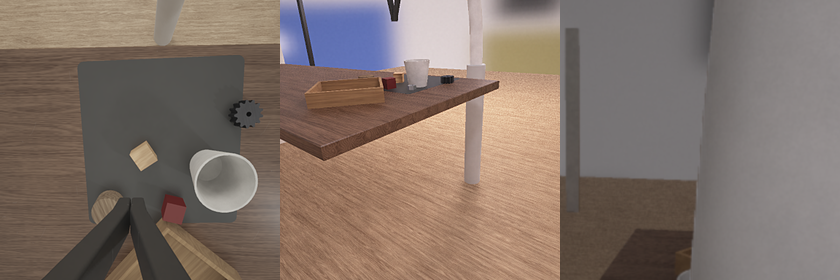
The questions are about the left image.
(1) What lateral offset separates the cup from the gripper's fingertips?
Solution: 150 millimetres to the right
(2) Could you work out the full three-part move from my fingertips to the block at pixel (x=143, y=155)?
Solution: 8 millimetres to the right, 8 millimetres up, 180 millimetres forward
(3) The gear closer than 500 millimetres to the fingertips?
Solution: Yes
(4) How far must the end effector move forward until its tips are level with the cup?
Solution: 193 millimetres
